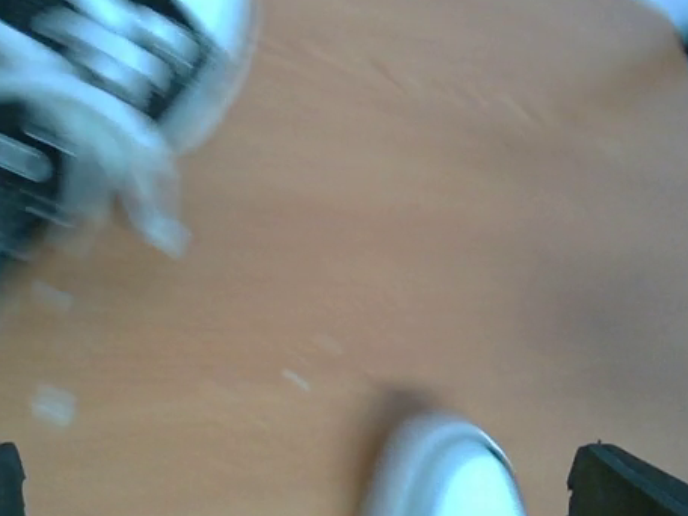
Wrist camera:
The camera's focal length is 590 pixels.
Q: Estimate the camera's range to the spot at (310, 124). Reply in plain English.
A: Along the camera's viewing axis, the spot at (310, 124) is 30.6 centimeters out.
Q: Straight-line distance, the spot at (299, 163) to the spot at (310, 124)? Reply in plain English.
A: As the crow flies, the spot at (299, 163) to the spot at (310, 124) is 2.6 centimeters.
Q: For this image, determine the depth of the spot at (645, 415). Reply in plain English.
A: The image puts the spot at (645, 415) at a depth of 41.9 centimeters.
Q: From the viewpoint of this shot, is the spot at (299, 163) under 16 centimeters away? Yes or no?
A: No.
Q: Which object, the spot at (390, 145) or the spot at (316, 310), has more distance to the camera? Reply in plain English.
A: Of the spot at (390, 145) and the spot at (316, 310), the one farther from the camera is the spot at (390, 145).
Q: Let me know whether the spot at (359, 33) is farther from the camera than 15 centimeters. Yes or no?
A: Yes.
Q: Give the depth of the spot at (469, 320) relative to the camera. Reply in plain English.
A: The range from the camera to the spot at (469, 320) is 33.6 centimeters.
